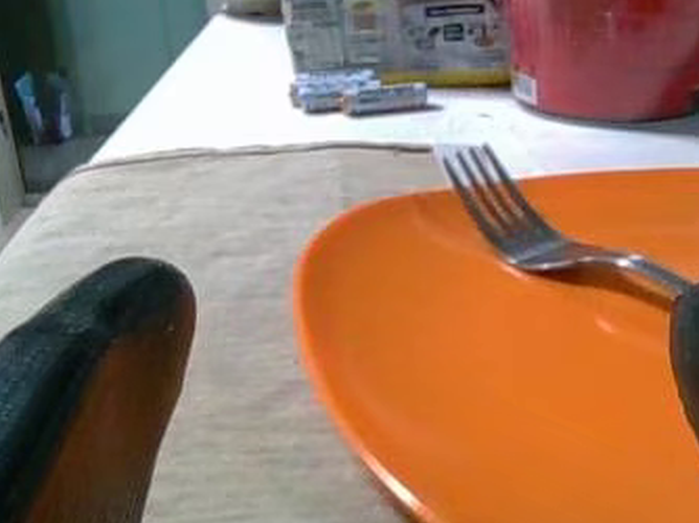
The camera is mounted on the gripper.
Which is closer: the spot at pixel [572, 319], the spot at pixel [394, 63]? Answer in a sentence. Of the spot at pixel [572, 319] and the spot at pixel [394, 63], nearest the camera position is the spot at pixel [572, 319].
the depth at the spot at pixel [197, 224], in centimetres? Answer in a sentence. The spot at pixel [197, 224] has a depth from the camera of 32.4 cm.
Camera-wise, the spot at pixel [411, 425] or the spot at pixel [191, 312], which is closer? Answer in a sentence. From the camera's viewpoint, the closer of the spot at pixel [411, 425] and the spot at pixel [191, 312] is the spot at pixel [191, 312].
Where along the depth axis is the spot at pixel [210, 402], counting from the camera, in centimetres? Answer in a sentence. The spot at pixel [210, 402] is at a depth of 21.7 cm.
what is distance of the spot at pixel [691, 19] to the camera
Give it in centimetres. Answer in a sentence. The estimated depth of the spot at pixel [691, 19] from the camera is 38.5 cm.
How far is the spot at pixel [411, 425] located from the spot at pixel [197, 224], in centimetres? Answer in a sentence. The segment joining the spot at pixel [411, 425] and the spot at pixel [197, 224] has a length of 16.0 cm.
